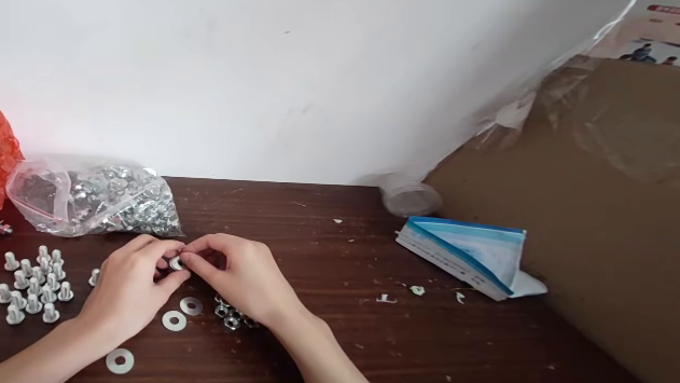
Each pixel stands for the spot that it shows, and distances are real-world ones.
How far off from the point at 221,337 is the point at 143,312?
8.3 centimetres

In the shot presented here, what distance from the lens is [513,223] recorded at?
0.63m

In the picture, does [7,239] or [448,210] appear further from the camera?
[448,210]

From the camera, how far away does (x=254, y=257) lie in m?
0.30

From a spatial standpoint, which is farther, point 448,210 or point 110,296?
point 448,210

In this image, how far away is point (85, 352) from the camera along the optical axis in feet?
0.65

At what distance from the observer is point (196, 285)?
0.33 m

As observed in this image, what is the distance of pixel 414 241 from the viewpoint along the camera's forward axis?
21.03 inches

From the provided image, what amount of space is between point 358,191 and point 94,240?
1.373ft

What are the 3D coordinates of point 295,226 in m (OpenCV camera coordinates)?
(-0.052, 0.060, 0.488)

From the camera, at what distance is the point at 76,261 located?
0.938ft

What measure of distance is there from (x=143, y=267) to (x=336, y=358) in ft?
0.52

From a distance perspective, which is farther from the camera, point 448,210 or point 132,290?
point 448,210

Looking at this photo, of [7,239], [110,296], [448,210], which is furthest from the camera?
[448,210]

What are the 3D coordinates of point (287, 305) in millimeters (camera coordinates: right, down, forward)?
(-38, 117, 294)

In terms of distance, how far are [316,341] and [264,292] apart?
0.170 ft

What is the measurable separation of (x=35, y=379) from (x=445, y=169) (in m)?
0.62

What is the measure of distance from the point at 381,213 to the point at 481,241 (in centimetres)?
11.9

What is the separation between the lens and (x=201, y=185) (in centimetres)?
47.6

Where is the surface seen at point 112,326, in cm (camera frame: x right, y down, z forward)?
(-14.9, 13.4, 21.9)

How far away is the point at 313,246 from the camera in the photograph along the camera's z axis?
468 mm

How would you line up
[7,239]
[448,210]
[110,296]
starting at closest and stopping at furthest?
[110,296] < [7,239] < [448,210]

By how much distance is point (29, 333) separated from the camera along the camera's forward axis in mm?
222
